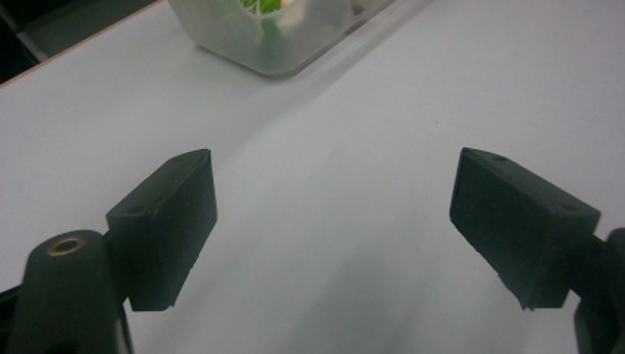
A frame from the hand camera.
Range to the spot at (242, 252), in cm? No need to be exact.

Roughly 15 cm.

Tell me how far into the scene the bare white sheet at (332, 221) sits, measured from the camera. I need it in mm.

Roughly 156 mm.

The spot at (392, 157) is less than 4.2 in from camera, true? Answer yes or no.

No.

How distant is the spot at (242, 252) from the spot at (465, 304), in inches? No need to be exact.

Roughly 4 in.

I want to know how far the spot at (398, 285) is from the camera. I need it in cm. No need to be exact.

Roughly 13 cm.

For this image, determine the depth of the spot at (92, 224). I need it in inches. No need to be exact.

Roughly 7 in.

